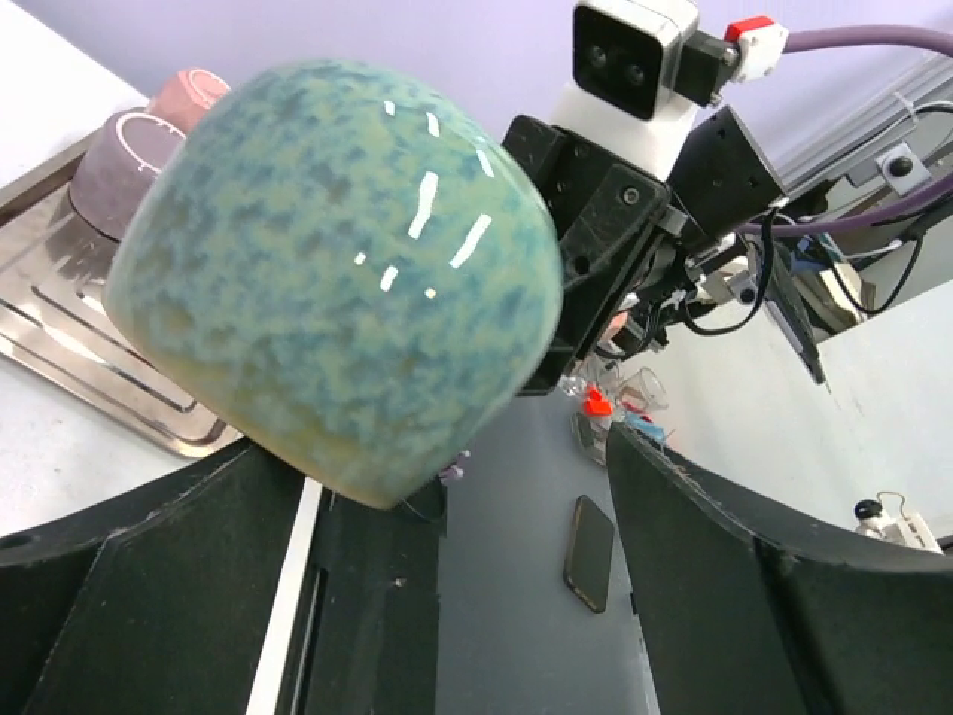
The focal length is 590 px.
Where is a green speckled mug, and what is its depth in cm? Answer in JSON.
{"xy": [338, 268], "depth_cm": 10.5}
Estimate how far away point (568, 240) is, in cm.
23.0
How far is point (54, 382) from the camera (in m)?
0.43
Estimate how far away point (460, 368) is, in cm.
11.5
